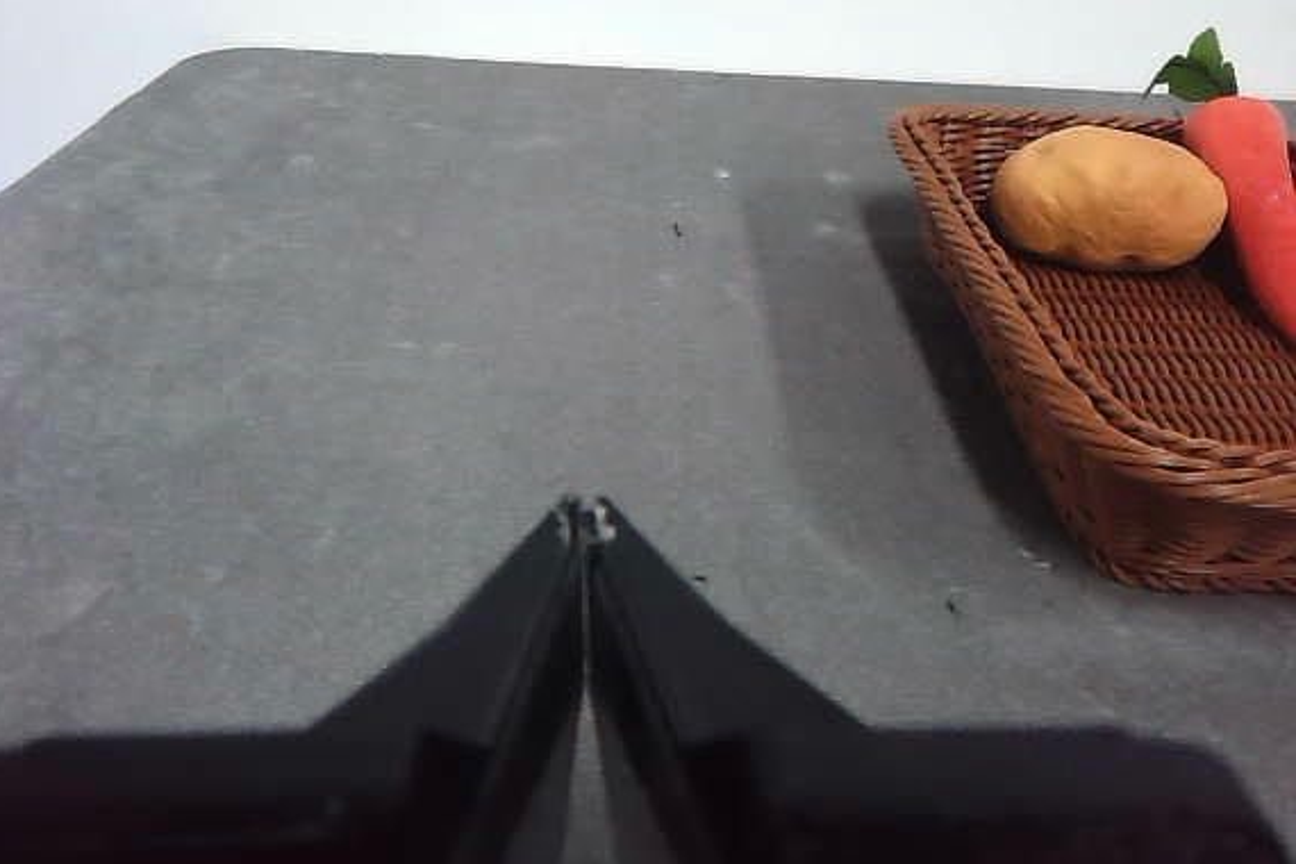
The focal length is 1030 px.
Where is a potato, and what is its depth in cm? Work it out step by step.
Position in the image: (1092, 196)
Edges: (1095, 269), (1122, 131)
Apparent span = sqrt((1122 - 1095)**2 + (269 - 131)**2) = 141 px
Physical span ~ 6.1 cm
Depth = focal length * physical span / apparent span = 1030 * 6.1 / 141 = 44.6 cm
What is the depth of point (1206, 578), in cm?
30.6
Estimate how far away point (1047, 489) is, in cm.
35.0
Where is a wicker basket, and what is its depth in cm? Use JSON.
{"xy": [1147, 385], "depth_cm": 38.9}
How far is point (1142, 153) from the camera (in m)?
0.44
